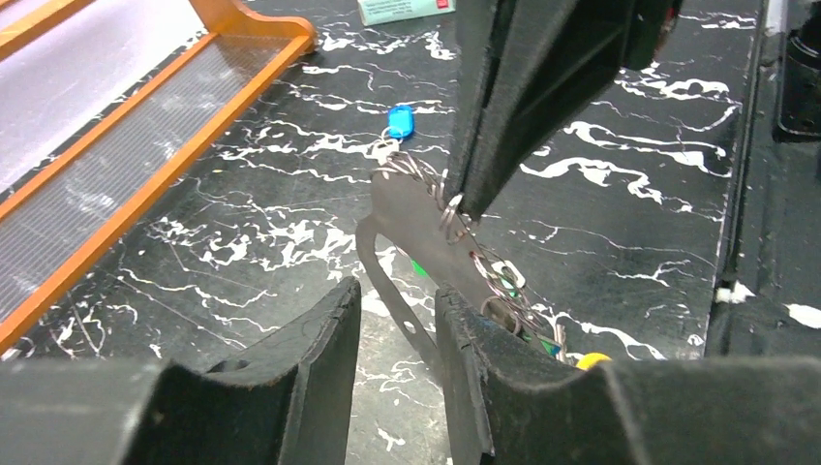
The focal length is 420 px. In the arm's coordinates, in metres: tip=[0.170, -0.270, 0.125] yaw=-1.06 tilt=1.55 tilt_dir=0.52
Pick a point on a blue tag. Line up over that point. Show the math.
Blue tag: pixel (400, 115)
Going straight down, the gripper lands at: (444, 389)
Gap right in the image ≈ -0.024 m
Gap up in the image ≈ 0.243 m
Image right, in the arm's axes = (cos(yaw), sin(yaw)) = (cos(-1.06), sin(-1.06)) = (0.489, -0.872)
Image up, in the arm's axes = (-sin(yaw), cos(yaw)) = (0.872, 0.489)
Move = gap right · image right + gap up · image up = -0.024 · (0.489, -0.872) + 0.243 · (0.872, 0.489) = (0.200, 0.140) m
New position = tip + move = (0.170, -0.270) + (0.200, 0.140) = (0.370, -0.130) m
Distance to move = √(0.200² + 0.140²) = 0.244 m
Lined up before moving (within 0.02 m)? 0.244 ≥ 0.02, so no
